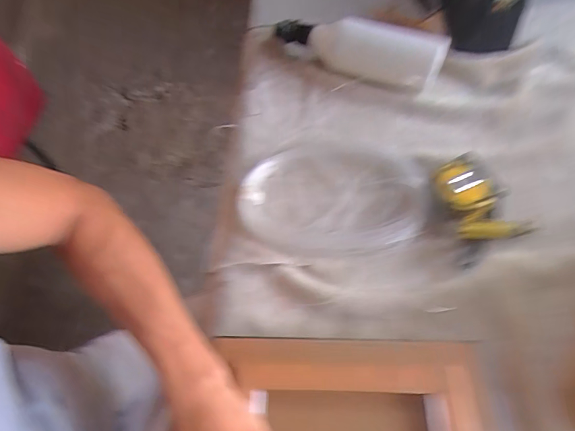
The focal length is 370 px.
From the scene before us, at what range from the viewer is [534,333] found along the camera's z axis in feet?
1.226

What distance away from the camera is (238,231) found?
438mm

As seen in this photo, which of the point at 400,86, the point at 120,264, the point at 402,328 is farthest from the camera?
the point at 400,86

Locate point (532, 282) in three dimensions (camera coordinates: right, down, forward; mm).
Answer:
(249, 68, 394)

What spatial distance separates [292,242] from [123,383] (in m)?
0.237

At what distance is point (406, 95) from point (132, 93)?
1.492m

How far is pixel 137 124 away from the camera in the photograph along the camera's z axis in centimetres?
157.0

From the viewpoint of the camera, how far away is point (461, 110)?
0.505m

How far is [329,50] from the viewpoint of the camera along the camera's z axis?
533 mm

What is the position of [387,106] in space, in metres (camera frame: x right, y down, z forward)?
(0.135, -0.147, 0.514)

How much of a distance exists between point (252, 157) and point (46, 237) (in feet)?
0.894

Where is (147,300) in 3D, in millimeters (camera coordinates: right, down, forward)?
(-124, 75, 327)

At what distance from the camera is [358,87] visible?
0.529 meters

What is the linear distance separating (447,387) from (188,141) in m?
1.412

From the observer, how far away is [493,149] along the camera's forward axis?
1.555ft

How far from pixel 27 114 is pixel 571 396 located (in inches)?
39.20

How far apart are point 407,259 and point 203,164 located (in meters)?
1.143

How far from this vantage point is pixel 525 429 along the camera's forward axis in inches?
13.38

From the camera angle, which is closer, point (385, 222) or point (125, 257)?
point (125, 257)

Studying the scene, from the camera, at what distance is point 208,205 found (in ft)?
4.367

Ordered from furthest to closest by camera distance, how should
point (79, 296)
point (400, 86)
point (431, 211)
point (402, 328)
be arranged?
point (79, 296), point (400, 86), point (431, 211), point (402, 328)

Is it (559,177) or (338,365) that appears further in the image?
(559,177)

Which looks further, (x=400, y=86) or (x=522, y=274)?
(x=400, y=86)
